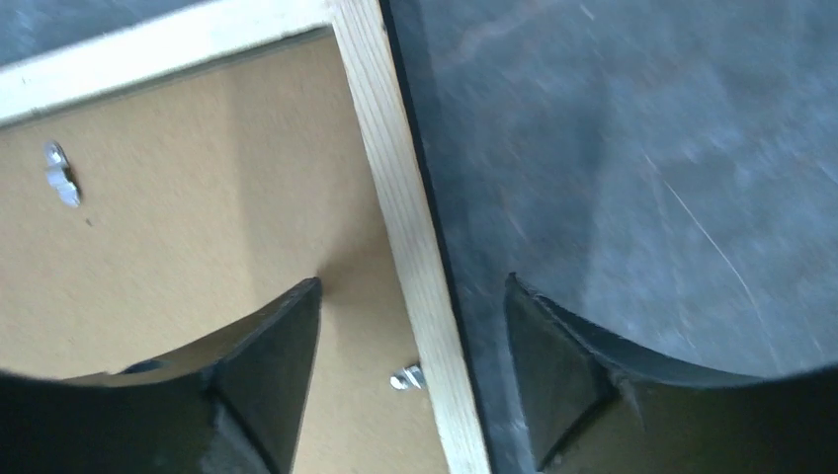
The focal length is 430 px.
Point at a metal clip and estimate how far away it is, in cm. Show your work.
Position in the image: (59, 178)
Edges: (47, 143), (70, 205)
Apparent span = sqrt((70 - 47)^2 + (205 - 143)^2) = 66 px
Actual span: about 2.4 cm
Distance from the camera = focal length * actual span / apparent span = 430 * 2.4 / 66 = 15.6 cm
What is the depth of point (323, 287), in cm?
16.1
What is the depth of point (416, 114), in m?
0.14
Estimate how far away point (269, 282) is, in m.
0.16
